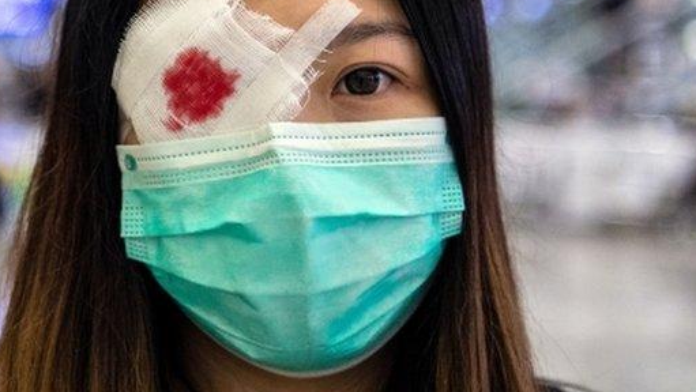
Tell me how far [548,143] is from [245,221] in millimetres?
12296

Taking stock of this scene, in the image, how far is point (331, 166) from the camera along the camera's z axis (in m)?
1.35

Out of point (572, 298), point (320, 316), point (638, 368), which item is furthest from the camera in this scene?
point (572, 298)

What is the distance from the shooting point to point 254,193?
4.39ft

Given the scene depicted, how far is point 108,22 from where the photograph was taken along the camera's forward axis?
55.1 inches

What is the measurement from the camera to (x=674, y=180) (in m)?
13.1

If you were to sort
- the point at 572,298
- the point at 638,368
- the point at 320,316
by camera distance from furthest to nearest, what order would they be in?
the point at 572,298, the point at 638,368, the point at 320,316

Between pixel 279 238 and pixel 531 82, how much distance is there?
47.1ft

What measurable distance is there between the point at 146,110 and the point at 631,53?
1417 cm

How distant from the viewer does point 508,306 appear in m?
1.41

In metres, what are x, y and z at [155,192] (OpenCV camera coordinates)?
(-0.20, 0.00, 1.39)

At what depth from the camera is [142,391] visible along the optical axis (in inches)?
53.2

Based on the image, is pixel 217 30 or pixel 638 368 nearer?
pixel 217 30

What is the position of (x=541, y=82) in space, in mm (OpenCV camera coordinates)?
(2192, -1294, 15304)

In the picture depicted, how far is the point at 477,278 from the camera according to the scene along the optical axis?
1.40 metres

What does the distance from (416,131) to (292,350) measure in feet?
0.84

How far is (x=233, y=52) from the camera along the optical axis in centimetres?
136

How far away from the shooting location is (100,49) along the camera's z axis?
4.63 feet

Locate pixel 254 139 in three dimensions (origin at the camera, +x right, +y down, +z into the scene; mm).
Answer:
(-95, -57, 1345)

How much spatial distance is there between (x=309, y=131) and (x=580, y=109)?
40.8ft

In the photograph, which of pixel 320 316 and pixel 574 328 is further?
pixel 574 328

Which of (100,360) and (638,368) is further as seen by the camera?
(638,368)

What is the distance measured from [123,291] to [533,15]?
1614cm
